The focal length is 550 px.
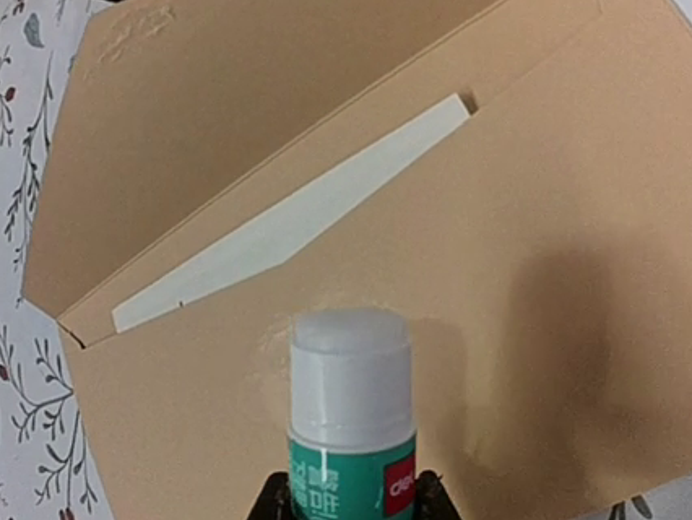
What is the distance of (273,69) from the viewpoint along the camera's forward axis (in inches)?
4.95

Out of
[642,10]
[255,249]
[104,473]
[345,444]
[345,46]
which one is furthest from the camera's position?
[104,473]

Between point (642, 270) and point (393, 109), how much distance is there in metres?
0.067

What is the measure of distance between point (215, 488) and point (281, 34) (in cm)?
12.5

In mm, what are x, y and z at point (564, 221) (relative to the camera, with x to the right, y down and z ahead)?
(45, -7, 107)

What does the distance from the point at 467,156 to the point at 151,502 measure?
0.475ft

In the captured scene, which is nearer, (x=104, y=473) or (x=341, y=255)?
(x=341, y=255)

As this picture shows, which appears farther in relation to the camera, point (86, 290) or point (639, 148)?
point (86, 290)

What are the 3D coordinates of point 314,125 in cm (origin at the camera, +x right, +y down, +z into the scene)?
(-0.8, -3.4, 13.8)

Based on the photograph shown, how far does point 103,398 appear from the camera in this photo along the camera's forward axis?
17.7 centimetres

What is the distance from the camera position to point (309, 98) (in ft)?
0.434

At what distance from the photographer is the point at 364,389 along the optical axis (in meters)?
0.072

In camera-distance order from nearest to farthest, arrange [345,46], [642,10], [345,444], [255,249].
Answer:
1. [345,444]
2. [642,10]
3. [345,46]
4. [255,249]

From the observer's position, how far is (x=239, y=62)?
0.123 metres

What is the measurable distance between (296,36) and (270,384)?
0.086 metres

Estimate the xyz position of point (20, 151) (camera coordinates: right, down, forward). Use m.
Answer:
(-0.147, -0.046, 0.217)

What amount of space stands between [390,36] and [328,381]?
3.30 inches

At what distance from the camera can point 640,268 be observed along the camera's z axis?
99 millimetres

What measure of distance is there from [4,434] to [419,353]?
0.213 m

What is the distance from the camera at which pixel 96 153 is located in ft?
0.454

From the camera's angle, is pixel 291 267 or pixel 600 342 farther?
pixel 291 267

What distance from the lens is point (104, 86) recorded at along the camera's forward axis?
0.124 m

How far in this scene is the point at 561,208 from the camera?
0.107 meters
